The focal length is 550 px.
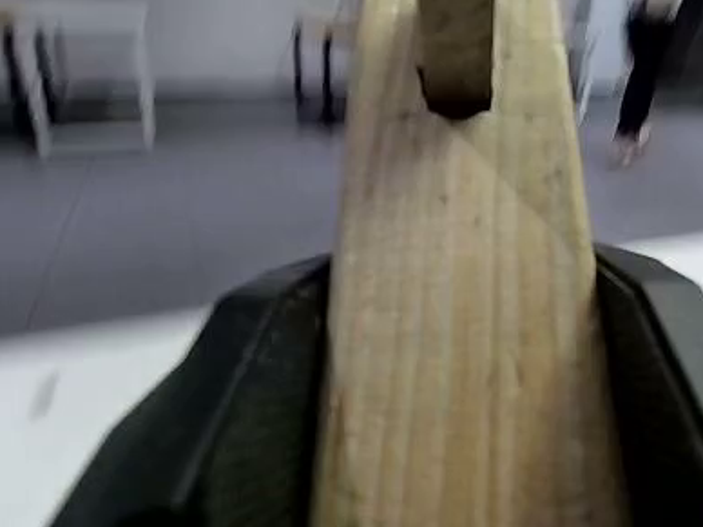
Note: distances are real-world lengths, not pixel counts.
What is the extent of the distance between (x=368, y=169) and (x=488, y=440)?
0.046 m

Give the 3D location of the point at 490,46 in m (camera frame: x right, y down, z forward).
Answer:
(0.020, -0.032, 0.078)

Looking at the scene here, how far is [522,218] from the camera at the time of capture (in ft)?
0.272

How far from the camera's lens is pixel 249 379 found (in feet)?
0.211

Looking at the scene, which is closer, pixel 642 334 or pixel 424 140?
pixel 642 334

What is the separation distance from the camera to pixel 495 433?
7.2 cm

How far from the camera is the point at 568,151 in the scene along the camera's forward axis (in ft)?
0.287

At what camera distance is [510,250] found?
8.1cm

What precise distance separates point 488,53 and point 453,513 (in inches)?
2.53

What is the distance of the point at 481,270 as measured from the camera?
81 mm

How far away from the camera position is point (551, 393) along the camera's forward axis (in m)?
0.073

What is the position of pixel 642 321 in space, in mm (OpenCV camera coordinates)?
(37, 7, 65)

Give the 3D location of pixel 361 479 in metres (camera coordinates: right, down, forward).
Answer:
(0.002, 0.028, 0.073)

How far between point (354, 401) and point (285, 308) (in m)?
0.016

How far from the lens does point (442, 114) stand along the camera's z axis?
92 mm

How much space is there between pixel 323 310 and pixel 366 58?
0.157 feet

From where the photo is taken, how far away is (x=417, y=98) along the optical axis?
9.4cm

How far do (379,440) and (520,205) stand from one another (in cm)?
4.1
